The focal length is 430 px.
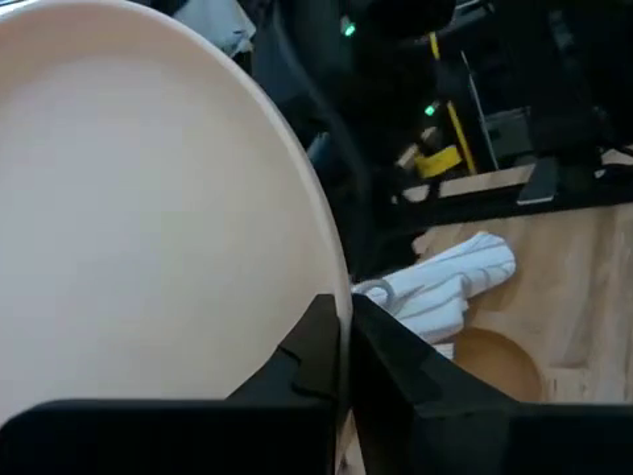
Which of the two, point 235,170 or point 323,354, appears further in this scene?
point 235,170

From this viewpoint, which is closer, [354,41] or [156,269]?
[156,269]

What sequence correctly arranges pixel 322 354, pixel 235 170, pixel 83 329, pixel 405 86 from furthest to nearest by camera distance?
pixel 405 86 → pixel 83 329 → pixel 235 170 → pixel 322 354

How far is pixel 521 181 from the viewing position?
794 mm

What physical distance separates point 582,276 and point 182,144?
56.4cm

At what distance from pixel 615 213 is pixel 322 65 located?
58.6cm

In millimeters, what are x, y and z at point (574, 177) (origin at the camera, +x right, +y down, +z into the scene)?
(372, -87, 638)

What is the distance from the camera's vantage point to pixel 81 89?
132mm

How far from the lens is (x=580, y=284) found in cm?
53.3

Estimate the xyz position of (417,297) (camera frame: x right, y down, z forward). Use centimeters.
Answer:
(12.9, 7.8, 55.8)

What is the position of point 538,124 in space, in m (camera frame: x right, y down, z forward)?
(0.295, -0.150, 0.585)

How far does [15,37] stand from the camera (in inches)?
4.98

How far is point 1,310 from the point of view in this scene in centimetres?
15.0

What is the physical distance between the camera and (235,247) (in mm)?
122

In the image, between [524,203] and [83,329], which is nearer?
[83,329]

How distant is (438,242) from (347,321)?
702mm

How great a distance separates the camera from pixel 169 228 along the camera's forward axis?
0.130m

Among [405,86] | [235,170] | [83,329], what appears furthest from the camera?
[405,86]

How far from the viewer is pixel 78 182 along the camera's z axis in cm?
13.8

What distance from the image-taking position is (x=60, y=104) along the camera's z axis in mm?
135

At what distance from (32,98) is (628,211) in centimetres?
71.4

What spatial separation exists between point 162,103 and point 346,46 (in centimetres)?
12.1
